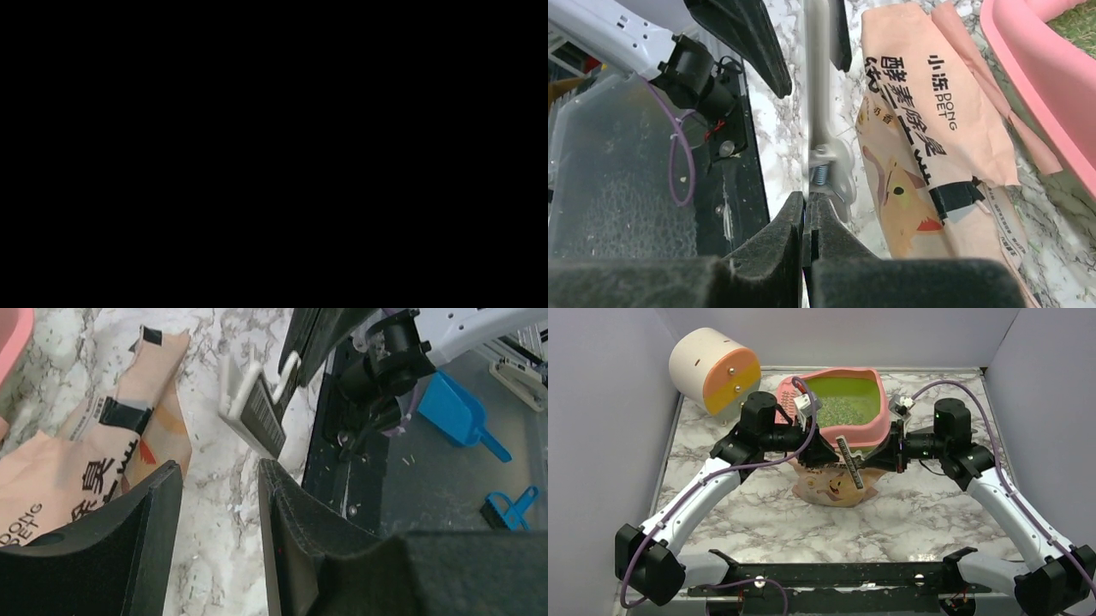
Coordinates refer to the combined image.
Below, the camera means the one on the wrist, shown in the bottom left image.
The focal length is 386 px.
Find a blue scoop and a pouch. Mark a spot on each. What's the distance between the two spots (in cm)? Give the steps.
Blue scoop: at (460, 410), depth ~ 67.4 cm
Pouch: at (69, 483), depth ~ 24.2 cm
Difference across the image ~ 50.3 cm
Depth difference = 67.4 - 24.2 = 43.2 cm
Straight-line distance = sqrt(difference across the image**2 + depth difference**2) = sqrt(50.3**2 + 43.2**2) = 66.3 cm
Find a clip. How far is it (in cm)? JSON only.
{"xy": [254, 410], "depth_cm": 15.6}
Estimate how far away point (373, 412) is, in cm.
56.1
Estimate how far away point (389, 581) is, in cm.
3.3
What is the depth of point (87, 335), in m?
0.434
